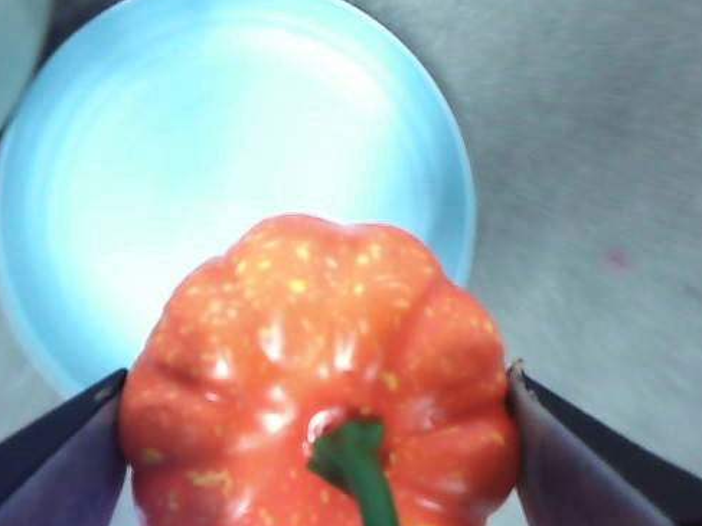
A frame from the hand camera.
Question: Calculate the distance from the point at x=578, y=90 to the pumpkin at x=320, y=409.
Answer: 25.0 centimetres

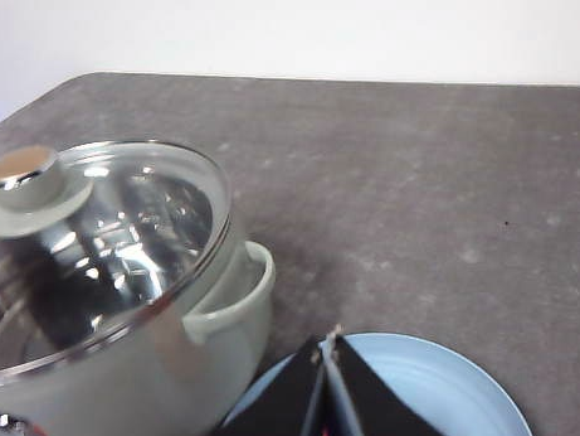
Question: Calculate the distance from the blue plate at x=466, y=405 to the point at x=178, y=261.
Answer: 26.0 centimetres

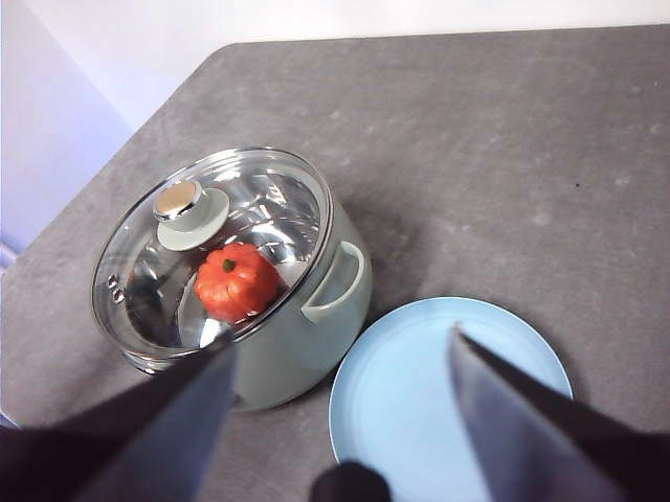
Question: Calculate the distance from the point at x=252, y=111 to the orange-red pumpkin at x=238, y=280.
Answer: 47.0 centimetres

